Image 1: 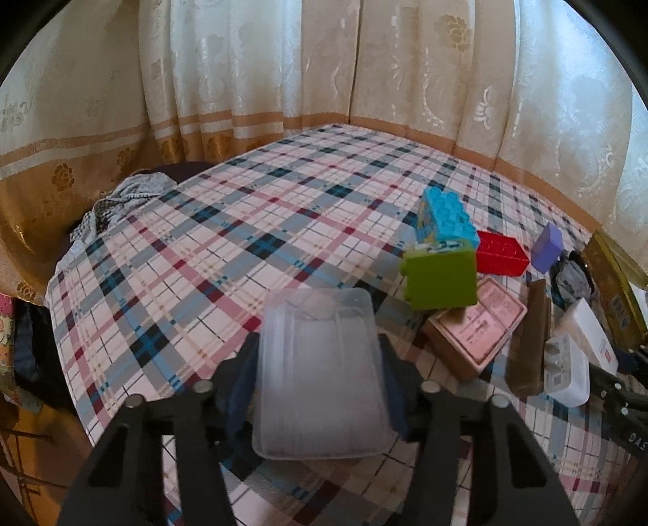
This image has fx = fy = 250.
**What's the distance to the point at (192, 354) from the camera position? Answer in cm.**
11.8cm.

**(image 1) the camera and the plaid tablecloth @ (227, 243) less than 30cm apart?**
Yes.

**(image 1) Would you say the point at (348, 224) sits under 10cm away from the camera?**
No.

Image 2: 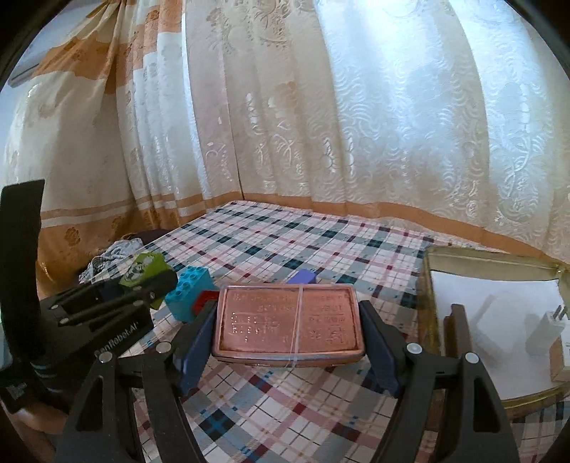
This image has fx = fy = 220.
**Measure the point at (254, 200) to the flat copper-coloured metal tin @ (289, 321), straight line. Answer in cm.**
52.5cm.

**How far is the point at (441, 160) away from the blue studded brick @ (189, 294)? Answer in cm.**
41.4cm.

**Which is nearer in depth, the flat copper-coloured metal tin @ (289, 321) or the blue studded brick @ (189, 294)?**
The flat copper-coloured metal tin.

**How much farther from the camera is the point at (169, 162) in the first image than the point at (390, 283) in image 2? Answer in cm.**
51.9cm.

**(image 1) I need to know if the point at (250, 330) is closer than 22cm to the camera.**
Yes.

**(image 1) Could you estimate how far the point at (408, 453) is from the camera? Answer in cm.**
8.6cm.

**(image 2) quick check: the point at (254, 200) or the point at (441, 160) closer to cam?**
The point at (441, 160).

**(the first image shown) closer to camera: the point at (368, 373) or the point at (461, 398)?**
The point at (461, 398).

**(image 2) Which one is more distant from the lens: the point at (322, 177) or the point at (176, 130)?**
The point at (176, 130).

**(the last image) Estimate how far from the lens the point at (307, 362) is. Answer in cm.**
8.9cm.

